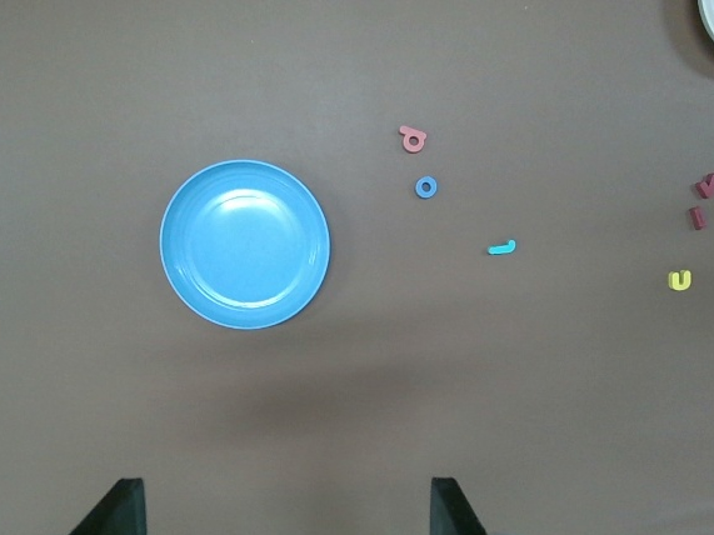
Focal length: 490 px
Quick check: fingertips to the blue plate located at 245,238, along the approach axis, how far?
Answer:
Roughly 42.6 cm.
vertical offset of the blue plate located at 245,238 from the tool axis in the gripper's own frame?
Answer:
Up: 10.6 cm.
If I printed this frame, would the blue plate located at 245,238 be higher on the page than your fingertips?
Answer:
Yep.
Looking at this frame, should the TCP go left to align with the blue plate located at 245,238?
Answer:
yep
